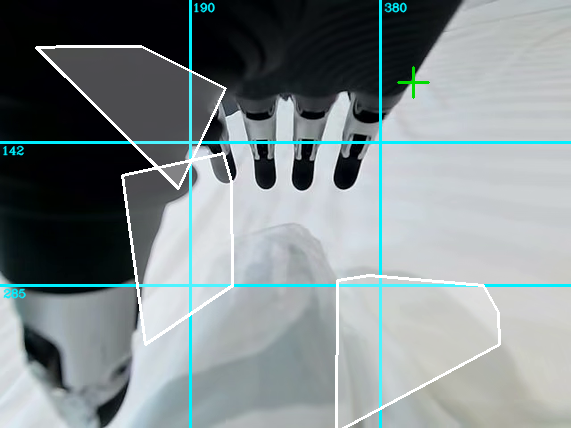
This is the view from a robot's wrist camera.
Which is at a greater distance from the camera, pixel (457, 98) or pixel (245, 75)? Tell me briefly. I think pixel (457, 98).
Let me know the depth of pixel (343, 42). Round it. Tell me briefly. It's roughly 0.06 m from the lens.
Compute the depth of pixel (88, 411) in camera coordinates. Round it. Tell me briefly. That's 0.07 m.
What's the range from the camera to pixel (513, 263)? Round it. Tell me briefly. Around 0.17 m.
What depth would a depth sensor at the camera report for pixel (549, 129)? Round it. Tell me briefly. Around 0.27 m.
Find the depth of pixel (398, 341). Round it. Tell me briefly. Approximately 0.16 m.
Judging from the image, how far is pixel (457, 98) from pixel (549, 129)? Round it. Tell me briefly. They're about 0.15 m apart.
